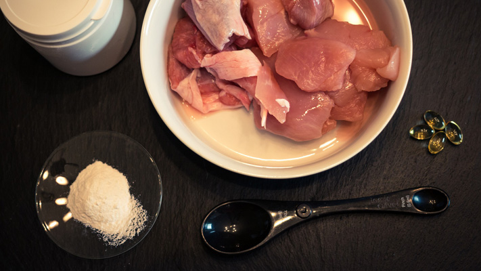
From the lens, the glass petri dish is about 34 cm away.
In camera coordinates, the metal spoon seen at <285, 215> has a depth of 33 cm.
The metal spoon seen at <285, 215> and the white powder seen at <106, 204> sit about 12 cm from each other.
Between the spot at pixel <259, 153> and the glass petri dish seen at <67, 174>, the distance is 13 cm.
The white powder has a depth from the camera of 32 cm.
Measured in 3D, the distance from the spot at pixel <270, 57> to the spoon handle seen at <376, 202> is 12 cm.
